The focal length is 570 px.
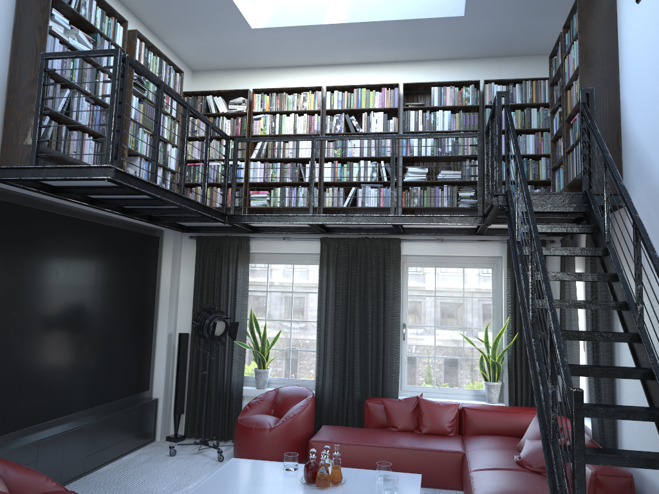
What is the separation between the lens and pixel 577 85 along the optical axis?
4664 millimetres

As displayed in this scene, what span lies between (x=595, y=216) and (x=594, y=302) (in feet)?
2.75

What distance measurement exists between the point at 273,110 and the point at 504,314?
3544 mm

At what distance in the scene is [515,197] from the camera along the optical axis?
158 inches

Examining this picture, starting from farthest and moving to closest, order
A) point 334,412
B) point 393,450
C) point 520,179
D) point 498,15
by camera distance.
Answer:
point 334,412 → point 498,15 → point 393,450 → point 520,179

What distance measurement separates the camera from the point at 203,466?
5.62 metres

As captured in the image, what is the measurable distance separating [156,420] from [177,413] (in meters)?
0.25

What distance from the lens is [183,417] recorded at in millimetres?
6771

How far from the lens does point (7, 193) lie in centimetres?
434

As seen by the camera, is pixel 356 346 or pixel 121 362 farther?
pixel 356 346

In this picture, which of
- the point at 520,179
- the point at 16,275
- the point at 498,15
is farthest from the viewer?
the point at 498,15

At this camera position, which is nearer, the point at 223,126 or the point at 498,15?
the point at 498,15

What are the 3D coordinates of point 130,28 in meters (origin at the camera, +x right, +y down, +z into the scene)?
(-2.04, -2.00, 5.84)

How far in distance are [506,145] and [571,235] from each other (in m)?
1.72

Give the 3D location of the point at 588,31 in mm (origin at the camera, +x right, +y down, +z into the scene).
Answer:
(2053, -1530, 4520)

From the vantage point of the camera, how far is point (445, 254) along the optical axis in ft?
21.2

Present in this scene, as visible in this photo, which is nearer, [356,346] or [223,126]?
[356,346]

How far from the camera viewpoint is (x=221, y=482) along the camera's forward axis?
441 cm

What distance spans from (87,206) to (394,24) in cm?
352

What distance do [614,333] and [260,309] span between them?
177 inches

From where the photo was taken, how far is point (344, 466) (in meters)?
5.30

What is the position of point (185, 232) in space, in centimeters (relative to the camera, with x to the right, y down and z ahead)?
(-178, 10, 704)

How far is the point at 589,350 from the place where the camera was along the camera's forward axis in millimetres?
4806
